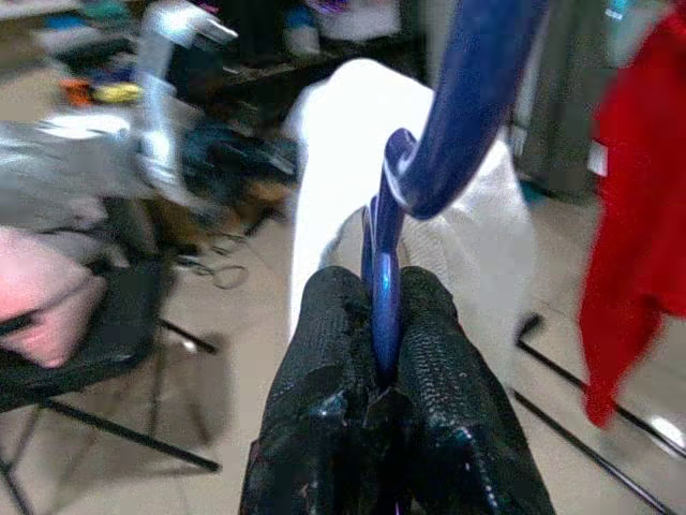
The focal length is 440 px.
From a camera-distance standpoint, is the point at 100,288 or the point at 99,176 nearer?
the point at 99,176

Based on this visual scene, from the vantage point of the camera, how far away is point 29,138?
0.919 ft

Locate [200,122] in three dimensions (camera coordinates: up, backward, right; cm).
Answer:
(7.8, -26.1, -8.7)

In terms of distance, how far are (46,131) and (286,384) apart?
29.9 centimetres

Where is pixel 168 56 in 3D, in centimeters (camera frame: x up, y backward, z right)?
(10.4, -22.8, -9.4)

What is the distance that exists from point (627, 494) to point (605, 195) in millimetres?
544

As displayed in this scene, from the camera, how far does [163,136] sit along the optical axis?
9.92 inches

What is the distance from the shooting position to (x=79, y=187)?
0.951 ft

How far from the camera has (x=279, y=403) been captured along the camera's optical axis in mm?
60

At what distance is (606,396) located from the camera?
30.43 inches

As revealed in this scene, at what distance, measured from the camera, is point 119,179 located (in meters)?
0.274

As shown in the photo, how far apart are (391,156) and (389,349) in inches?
1.21

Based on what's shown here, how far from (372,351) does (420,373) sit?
10 mm

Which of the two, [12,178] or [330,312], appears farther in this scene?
[12,178]

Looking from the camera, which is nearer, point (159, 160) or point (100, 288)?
point (159, 160)

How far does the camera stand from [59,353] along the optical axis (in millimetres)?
811

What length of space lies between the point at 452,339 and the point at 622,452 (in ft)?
3.305

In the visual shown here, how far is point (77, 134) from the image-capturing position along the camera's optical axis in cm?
26.1

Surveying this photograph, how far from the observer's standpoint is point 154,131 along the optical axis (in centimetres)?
25.1

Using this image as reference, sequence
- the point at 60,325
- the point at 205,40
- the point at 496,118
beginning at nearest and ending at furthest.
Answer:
1. the point at 496,118
2. the point at 205,40
3. the point at 60,325

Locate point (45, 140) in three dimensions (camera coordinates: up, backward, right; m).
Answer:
(0.072, -0.275, -0.193)

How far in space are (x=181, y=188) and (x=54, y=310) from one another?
2.382ft

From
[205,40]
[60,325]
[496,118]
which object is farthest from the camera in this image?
[60,325]
